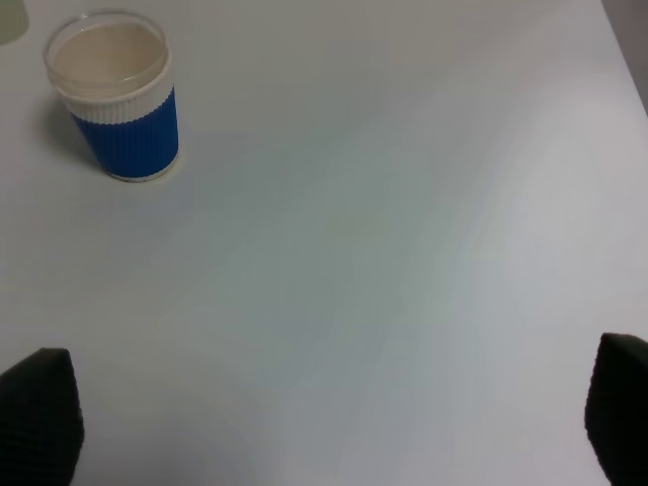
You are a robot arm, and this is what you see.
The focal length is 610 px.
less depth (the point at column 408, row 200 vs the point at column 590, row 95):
point at column 408, row 200
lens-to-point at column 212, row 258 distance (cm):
40
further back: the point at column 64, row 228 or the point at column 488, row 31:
point at column 488, row 31
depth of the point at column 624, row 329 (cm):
38
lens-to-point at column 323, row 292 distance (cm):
39
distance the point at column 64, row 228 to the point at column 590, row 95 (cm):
43
